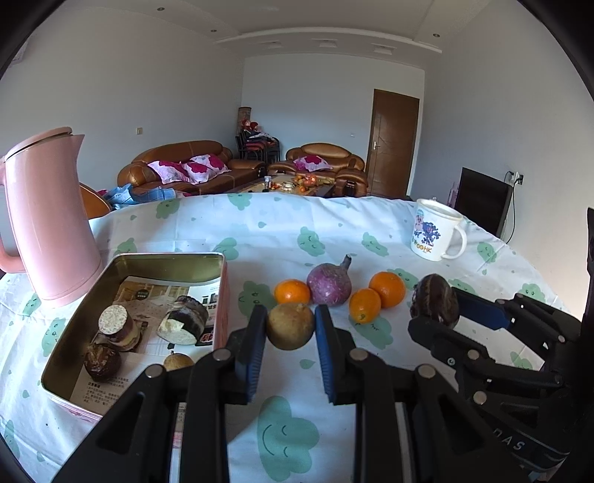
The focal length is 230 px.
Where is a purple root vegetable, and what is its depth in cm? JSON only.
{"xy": [329, 282], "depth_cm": 23.4}
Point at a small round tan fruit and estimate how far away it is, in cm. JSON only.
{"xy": [289, 326], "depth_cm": 10.4}
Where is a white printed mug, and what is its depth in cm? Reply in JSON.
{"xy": [436, 220], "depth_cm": 33.3}
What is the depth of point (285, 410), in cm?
14.4
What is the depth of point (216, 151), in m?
3.157
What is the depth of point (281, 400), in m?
0.152
